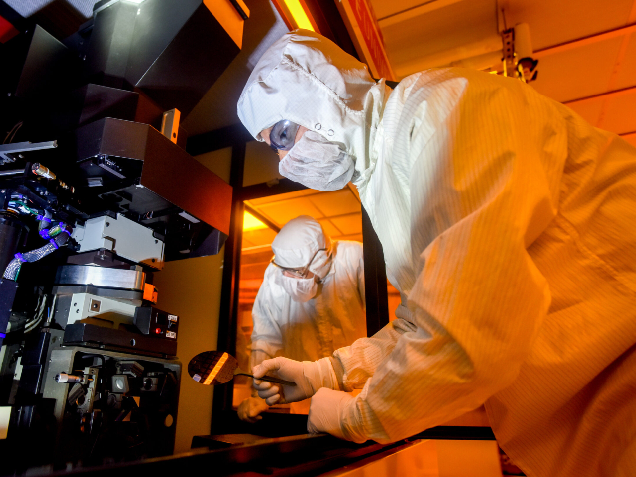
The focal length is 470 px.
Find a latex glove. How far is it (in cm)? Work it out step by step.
Pixel: (296, 375)
Edges: (252, 384), (334, 374)
Span in the image = sqrt((334 - 252)^2 + (384 - 374)^2) = 83 px
Actual span ≈ 17.7 cm
Depth = focal length * actual span / span in the image = 470 * 17.7 / 83 = 100.2 cm
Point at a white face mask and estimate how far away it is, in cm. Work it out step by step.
Pixel: (317, 163)
Edges: (286, 155), (353, 173)
Span in the image = sqrt((353 - 286)^2 + (173 - 155)^2) = 69 px
Actual span ≈ 14.2 cm
Depth = focal length * actual span / span in the image = 470 * 14.2 / 69 = 96.7 cm
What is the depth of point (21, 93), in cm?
93.4
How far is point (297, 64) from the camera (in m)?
0.925
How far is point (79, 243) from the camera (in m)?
0.928
